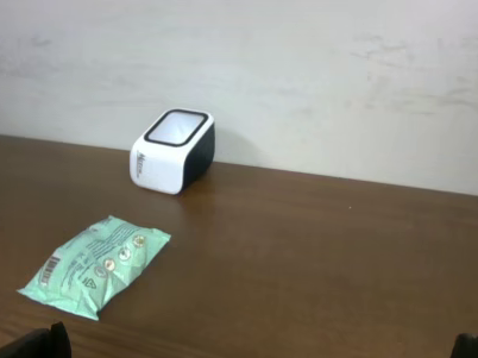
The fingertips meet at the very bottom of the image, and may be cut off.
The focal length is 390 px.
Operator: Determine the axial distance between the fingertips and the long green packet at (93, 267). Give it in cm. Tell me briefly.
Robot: 21.2 cm in the pointing direction.
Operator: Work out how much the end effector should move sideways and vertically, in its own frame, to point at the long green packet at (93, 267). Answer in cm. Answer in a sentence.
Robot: It's 13.7 cm to the left and 11.1 cm down in the gripper's frame.
